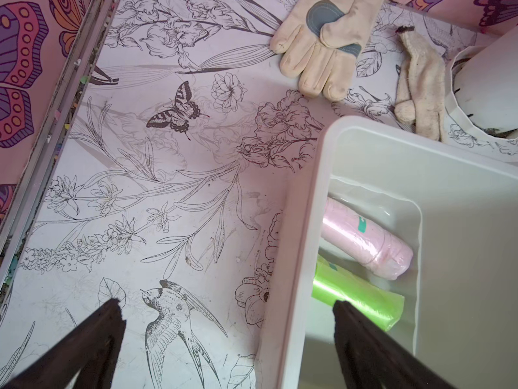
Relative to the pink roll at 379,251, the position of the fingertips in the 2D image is lower.
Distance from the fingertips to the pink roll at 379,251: 26.0 cm.
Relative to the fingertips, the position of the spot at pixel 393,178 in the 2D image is higher.
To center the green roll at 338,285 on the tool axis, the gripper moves 12.9 cm to the right and 12.3 cm down.
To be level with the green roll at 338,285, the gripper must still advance 12.0 cm.
